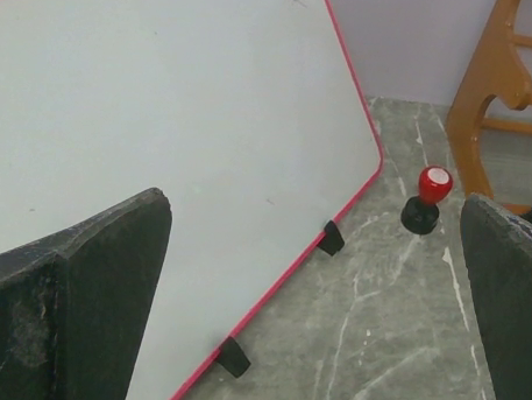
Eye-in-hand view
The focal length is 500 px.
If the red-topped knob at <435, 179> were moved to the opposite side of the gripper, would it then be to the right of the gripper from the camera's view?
No.

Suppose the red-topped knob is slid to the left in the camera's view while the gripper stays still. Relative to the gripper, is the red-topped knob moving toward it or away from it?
Toward it.

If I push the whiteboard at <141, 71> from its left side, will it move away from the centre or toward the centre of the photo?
Toward the centre.

